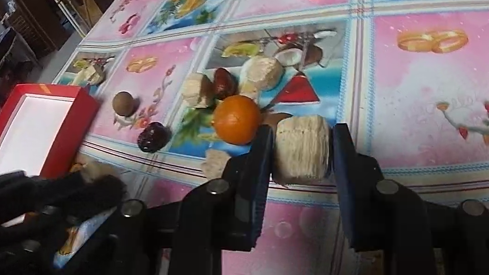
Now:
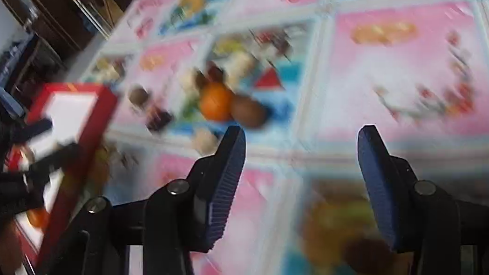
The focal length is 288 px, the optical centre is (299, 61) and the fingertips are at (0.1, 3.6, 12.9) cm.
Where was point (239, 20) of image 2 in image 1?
[249, 18]
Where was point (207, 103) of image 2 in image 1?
[222, 116]
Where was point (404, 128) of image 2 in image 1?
[474, 147]
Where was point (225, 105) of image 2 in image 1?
[248, 119]
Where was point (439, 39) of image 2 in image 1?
out of view
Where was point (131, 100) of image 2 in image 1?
[115, 109]
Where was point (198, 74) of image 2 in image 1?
[204, 79]
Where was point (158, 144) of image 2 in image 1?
[153, 167]
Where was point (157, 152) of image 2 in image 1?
[152, 177]
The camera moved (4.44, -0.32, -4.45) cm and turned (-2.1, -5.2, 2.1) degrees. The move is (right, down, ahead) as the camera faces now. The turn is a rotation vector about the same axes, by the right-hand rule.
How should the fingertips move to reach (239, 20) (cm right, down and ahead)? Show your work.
Same point in image 1: (249, 18)
Lens distortion: small
Corrected for the turn = (249, 18) rotated by (2.1, 5.2, -2.1) degrees = (274, 9)
Disparity in x = 274 - 239 = 35 px
Pixels from centre = 274 - 299 = -25 px
Depth = (focal length * move right - pixels from centre * move ahead) / disparity = (288 * 4.44 - (-25) * (-4.45)) / 35 = (1278.72 - 111.25) / 35 = 1167.47 / 35 = 33.4 cm
Right of the camera: about -7.2 cm
Down from the camera: about -4.9 cm
From the fingertips = (right, down, depth) - fingertips = (-7.2, -4.9, 33.4) - (0.1, 3.6, 12.9) = (-7.3, -8.5, 20.5) cm
Would closing now pinch that exact spot? no
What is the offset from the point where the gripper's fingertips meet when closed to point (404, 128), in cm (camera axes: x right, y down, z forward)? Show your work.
Same point in image 1: (474, 147)
Lens distortion: too large to triangulate
Estimated depth: about 17.0 cm
Right of the camera: about 6.6 cm
Down from the camera: about 4.2 cm
From the fingertips = (right, down, depth) - fingertips = (6.6, 4.2, 17.0) - (0.1, 3.6, 12.9) = (6.5, 0.6, 4.1) cm
Would closing now pinch that exact spot? no
